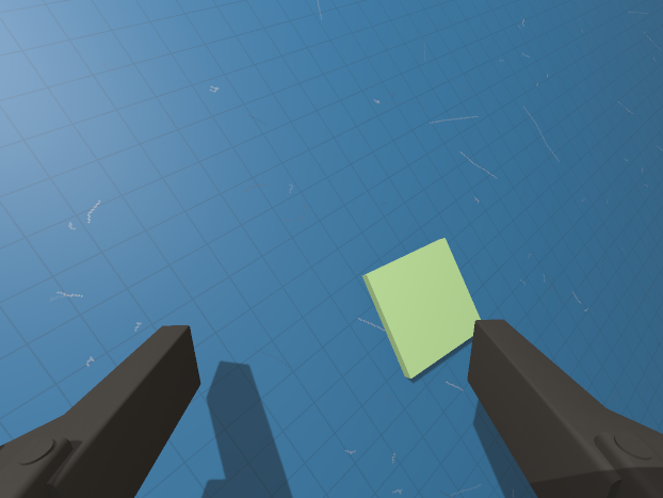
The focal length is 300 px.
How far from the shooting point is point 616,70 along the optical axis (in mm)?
279

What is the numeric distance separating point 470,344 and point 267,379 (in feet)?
0.366

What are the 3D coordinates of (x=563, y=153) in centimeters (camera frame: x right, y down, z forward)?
(17.5, -7.3, 22.7)

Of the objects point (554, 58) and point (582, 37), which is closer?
point (554, 58)

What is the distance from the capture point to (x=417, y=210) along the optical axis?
16.8 centimetres

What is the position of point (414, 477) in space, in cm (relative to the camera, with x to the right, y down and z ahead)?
(3.9, 10.7, 14.0)

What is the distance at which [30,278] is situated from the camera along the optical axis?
0.337 feet

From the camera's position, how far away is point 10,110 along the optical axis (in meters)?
0.109

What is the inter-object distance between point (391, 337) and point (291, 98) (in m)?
0.130

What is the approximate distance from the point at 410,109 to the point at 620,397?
9.29 inches

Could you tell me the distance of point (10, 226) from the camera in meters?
0.103

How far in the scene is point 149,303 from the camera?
0.375ft

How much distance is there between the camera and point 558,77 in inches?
9.55

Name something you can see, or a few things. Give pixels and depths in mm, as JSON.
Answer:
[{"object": "tile", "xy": [422, 305], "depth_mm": 152}]

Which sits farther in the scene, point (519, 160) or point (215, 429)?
point (519, 160)

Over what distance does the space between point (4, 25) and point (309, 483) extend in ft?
0.713

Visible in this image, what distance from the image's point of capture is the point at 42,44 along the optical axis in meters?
0.117

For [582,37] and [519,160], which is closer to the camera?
[519,160]
